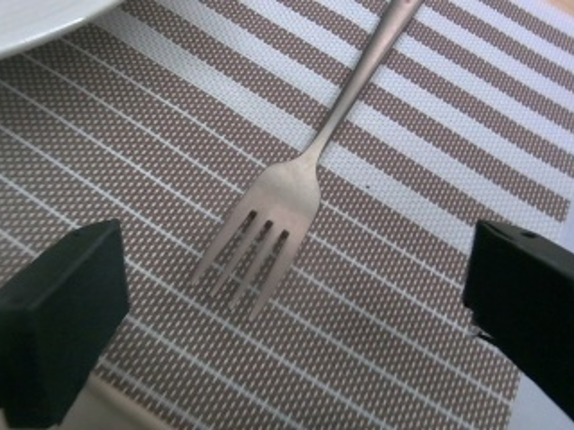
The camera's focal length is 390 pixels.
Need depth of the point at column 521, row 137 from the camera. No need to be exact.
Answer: Depth: 6 in.
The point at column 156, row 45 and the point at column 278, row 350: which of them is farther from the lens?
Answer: The point at column 156, row 45 is further away.
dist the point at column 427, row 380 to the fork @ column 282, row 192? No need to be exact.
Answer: Around 3 in, point to point.
